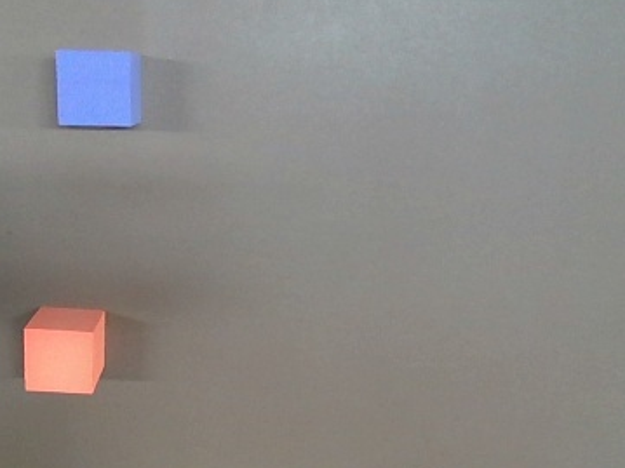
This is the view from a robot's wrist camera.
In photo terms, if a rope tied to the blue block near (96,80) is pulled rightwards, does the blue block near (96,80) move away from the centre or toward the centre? Toward the centre.
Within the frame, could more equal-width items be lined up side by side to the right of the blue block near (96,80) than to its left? Yes.
